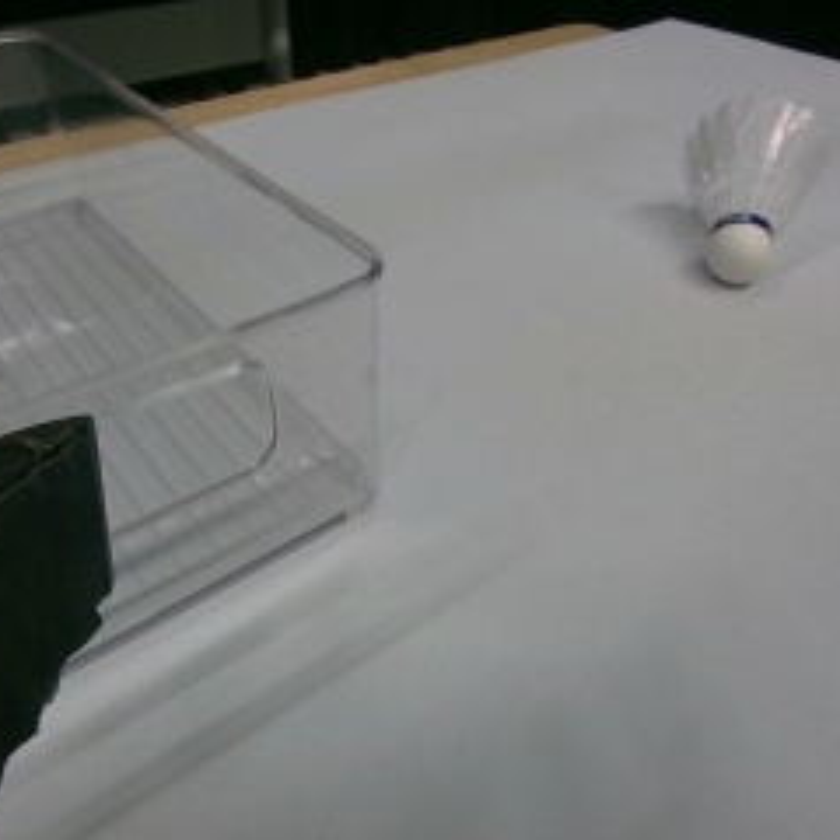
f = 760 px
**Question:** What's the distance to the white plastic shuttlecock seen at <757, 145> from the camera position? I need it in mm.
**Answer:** 323

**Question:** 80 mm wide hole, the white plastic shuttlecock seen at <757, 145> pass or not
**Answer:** yep

